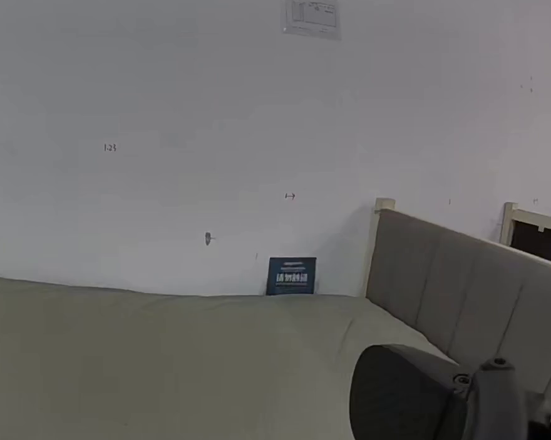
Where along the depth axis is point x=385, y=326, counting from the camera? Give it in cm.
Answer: Depth: 100.6 cm.
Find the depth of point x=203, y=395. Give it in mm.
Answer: Depth: 646 mm.
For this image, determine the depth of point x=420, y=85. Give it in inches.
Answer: Its depth is about 50.9 in.
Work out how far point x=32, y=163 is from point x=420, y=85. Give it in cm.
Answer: Around 145.0 cm, point to point.
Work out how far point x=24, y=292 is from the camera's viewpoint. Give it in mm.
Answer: 874 mm or so.
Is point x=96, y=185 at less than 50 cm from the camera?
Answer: No.
